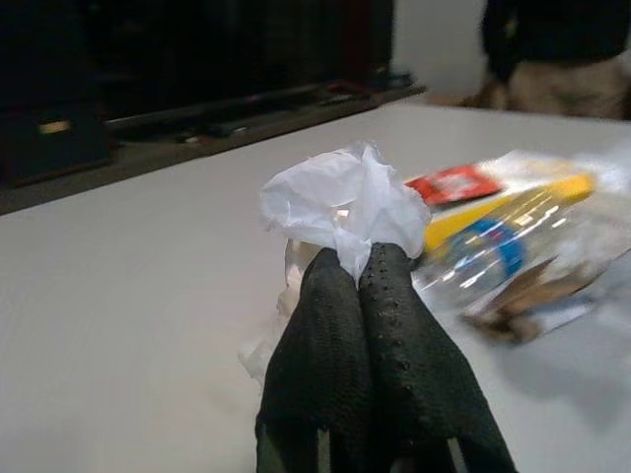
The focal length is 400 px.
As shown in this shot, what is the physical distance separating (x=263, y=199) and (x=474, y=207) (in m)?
0.27

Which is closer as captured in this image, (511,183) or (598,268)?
(598,268)

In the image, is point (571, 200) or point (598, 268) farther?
point (571, 200)

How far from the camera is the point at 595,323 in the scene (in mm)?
269

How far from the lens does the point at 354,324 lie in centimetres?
6.7

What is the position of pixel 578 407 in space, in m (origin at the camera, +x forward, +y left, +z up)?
(0.213, -0.138, -0.090)

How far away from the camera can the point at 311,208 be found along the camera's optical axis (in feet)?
0.32

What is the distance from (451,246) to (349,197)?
217 mm

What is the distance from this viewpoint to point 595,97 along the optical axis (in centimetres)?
105.4

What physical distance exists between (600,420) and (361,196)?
201mm

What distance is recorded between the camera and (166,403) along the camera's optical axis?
224 mm

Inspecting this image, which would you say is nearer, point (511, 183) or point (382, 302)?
point (382, 302)

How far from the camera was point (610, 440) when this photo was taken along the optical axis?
19.6 centimetres

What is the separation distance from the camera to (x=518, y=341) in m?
0.26

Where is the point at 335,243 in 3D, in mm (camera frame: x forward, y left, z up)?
(93, -4, -1)

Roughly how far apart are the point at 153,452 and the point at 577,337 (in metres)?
0.26

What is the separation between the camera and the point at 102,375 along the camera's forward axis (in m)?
0.24

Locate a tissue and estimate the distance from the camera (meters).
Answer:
(340, 202), 0.098 meters
